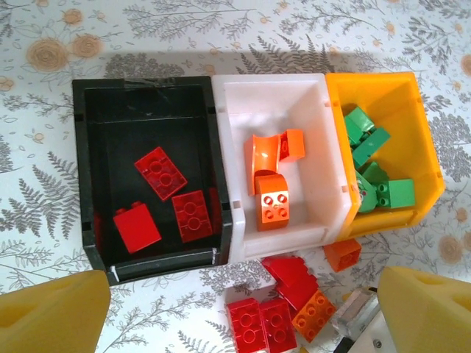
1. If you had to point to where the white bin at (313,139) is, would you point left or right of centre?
right
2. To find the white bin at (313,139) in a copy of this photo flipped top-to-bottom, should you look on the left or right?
right
